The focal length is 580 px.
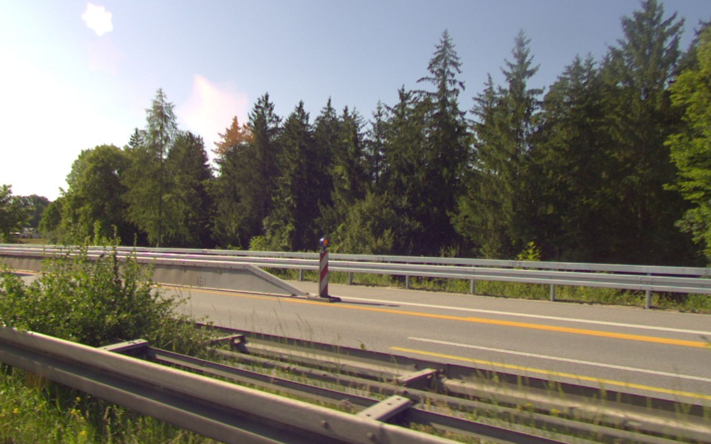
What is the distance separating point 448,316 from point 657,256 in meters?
33.5

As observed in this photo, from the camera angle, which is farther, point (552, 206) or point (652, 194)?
point (552, 206)

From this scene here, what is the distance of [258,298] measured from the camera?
1422 cm

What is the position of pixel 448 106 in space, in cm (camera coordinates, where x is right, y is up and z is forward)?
(724, 892, 4701)

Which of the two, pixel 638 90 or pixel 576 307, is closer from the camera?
pixel 576 307

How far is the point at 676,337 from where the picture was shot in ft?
32.4

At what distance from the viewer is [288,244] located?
5508 cm

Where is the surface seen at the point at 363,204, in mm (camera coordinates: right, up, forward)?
(523, 1328, 45122)

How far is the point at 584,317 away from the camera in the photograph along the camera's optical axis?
39.0ft

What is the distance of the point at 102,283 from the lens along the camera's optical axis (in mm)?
17971

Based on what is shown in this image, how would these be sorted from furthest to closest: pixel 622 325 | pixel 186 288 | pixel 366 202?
pixel 366 202
pixel 186 288
pixel 622 325

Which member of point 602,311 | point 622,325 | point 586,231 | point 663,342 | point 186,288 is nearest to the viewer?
point 663,342

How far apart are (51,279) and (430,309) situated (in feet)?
45.7

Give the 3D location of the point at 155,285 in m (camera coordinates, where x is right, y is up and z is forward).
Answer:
(-6.17, -1.90, 17.16)

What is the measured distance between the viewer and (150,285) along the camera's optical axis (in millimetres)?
17432

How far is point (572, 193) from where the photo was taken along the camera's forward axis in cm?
4104

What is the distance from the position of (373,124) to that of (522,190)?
1484 centimetres

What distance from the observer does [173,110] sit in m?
32.5

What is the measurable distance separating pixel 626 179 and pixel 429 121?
48.3ft

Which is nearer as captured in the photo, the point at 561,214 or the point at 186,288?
the point at 186,288

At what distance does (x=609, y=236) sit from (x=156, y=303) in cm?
3338

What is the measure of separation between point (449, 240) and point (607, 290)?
96.8ft

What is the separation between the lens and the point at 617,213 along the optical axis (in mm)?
41178
